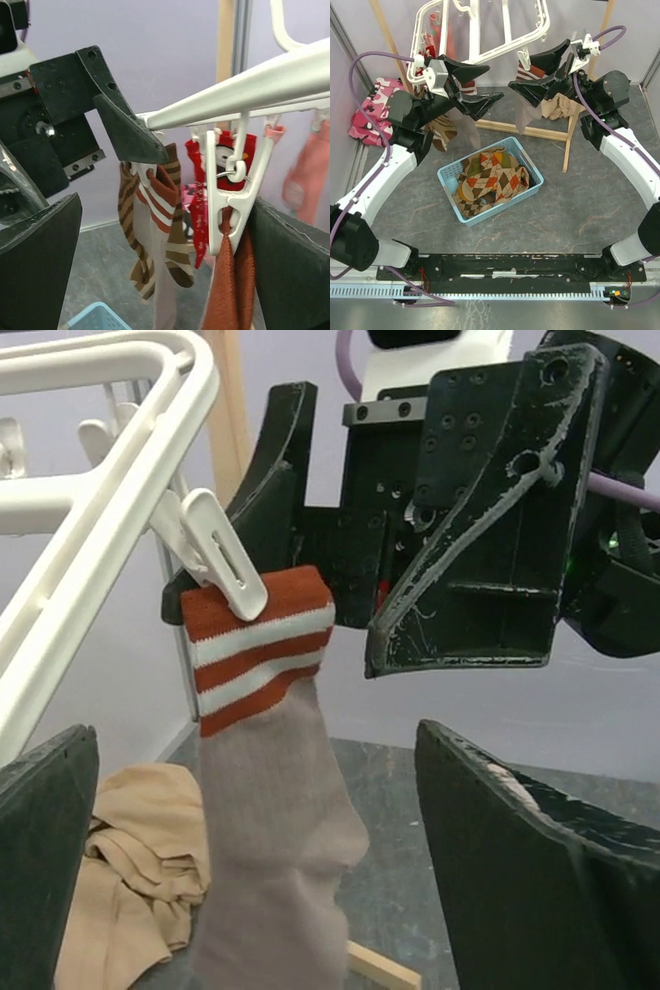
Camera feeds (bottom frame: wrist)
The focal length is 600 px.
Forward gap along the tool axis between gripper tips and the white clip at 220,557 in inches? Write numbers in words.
three inches
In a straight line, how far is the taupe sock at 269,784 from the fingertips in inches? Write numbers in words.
four inches
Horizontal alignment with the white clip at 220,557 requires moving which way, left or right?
left
